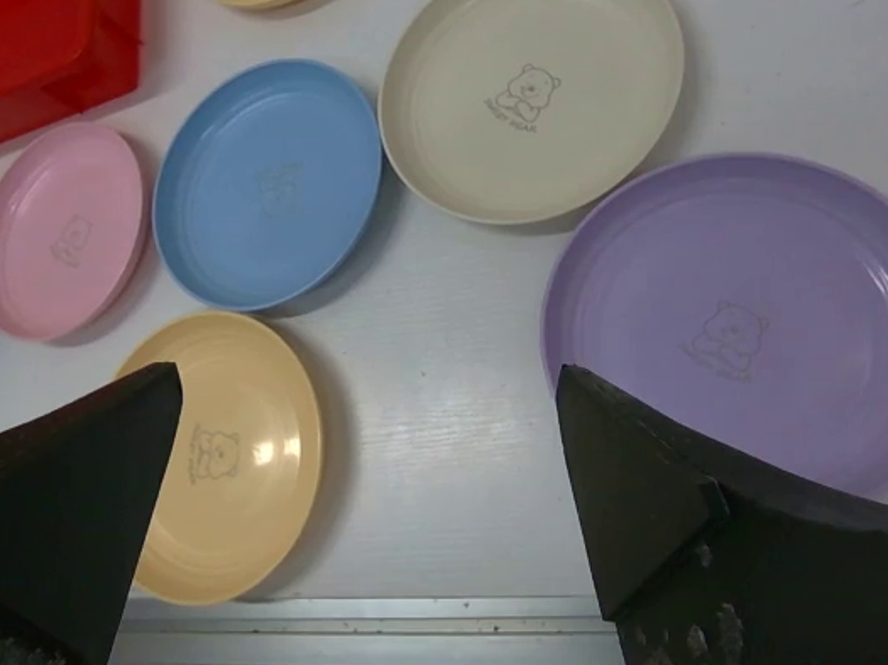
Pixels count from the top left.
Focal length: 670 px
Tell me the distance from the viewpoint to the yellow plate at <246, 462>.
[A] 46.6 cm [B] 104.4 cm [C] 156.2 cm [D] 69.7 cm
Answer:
A
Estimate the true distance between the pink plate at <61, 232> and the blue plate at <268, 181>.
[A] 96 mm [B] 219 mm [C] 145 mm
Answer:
B
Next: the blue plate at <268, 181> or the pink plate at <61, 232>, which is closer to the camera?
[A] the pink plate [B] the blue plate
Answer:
B
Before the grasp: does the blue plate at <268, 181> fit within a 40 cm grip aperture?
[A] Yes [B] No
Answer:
A
